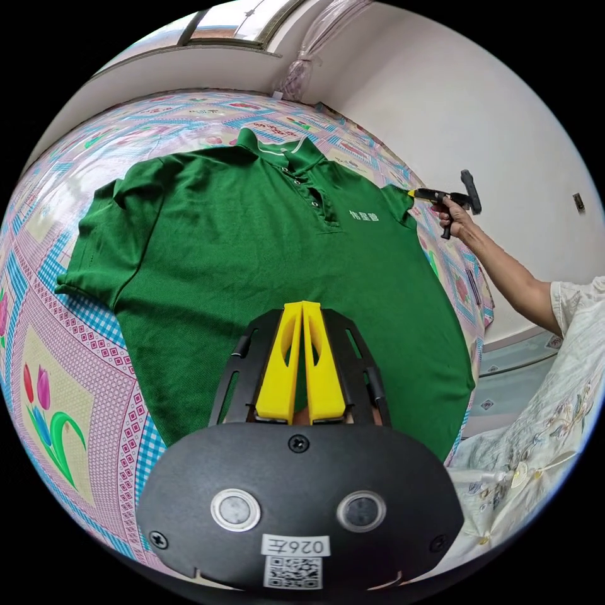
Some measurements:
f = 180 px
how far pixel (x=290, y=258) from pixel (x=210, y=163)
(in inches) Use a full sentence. Measured point to point, pixel (x=290, y=258) and pixel (x=210, y=163) are 8 inches apart.
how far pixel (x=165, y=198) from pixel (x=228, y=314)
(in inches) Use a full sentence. Measured point to point, pixel (x=165, y=198) and pixel (x=228, y=314) are 7 inches apart.
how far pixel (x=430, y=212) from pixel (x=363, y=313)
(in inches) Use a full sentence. Measured point to point, pixel (x=430, y=212) and pixel (x=363, y=313) are 34 inches apart.
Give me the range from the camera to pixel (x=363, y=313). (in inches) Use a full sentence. The distance between the lens and pixel (x=363, y=313) is 9 inches.
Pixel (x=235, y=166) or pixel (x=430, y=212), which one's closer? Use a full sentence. Between pixel (x=430, y=212) and pixel (x=235, y=166), the one more in the foreground is pixel (x=235, y=166).
